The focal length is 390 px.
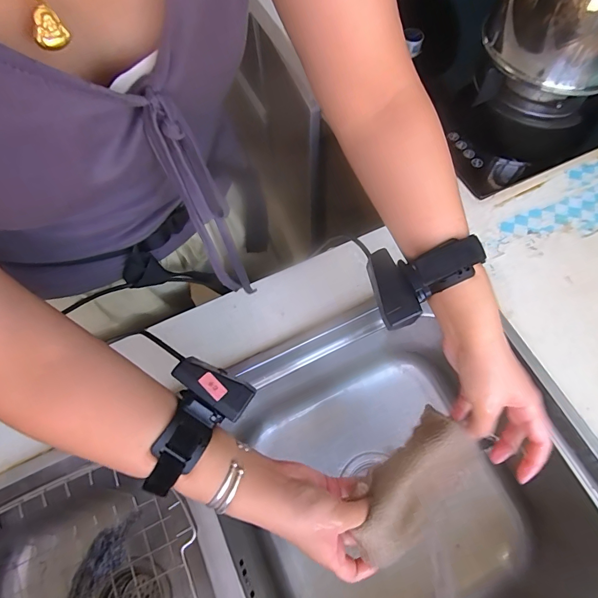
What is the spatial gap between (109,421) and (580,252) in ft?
1.922

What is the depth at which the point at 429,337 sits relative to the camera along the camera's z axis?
585 mm

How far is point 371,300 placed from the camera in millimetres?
496

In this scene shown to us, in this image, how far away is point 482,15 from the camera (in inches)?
32.53

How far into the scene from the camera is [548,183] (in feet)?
1.871

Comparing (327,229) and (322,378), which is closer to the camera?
(322,378)

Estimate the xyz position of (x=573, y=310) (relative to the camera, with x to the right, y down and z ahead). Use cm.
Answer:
(34.3, 1.4, 48.2)

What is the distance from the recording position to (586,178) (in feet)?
1.844

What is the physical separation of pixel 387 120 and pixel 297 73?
49.0cm

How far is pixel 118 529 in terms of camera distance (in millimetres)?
491

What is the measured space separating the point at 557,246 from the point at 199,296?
0.599 meters

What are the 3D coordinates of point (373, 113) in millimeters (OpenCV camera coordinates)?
(60, -148, 308)

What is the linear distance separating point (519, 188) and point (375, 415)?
0.408m

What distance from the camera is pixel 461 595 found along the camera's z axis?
0.517 m

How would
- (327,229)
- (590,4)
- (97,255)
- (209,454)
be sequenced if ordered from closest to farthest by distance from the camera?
(209,454) → (97,255) → (590,4) → (327,229)

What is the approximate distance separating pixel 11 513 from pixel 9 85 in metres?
0.519

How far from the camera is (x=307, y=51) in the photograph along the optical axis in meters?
0.295

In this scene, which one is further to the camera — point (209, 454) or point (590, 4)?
point (590, 4)

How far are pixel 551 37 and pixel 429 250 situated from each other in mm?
484

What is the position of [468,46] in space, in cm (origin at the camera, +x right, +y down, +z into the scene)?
(39.0, -58.1, 87.9)

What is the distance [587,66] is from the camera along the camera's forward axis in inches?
20.94

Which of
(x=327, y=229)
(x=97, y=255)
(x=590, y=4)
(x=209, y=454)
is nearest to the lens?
(x=209, y=454)

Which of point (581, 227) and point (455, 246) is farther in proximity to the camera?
point (581, 227)
